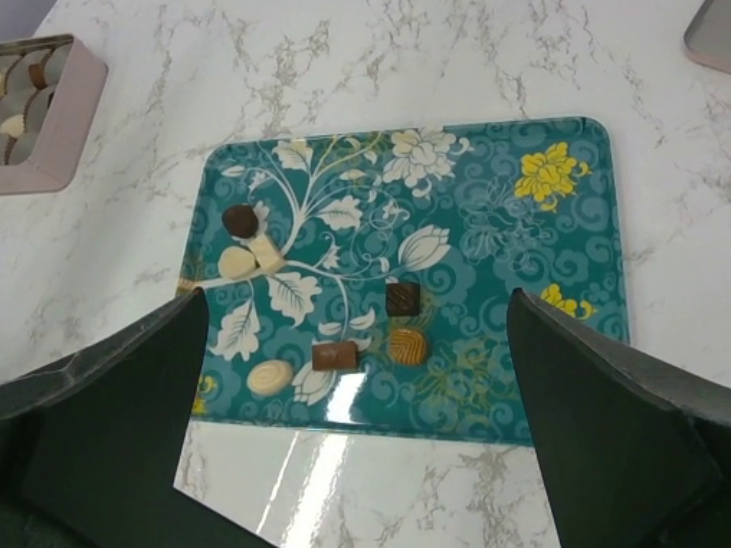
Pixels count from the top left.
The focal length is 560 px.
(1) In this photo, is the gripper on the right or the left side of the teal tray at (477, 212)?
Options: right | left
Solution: left
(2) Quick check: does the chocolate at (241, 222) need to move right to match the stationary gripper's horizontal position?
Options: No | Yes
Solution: Yes
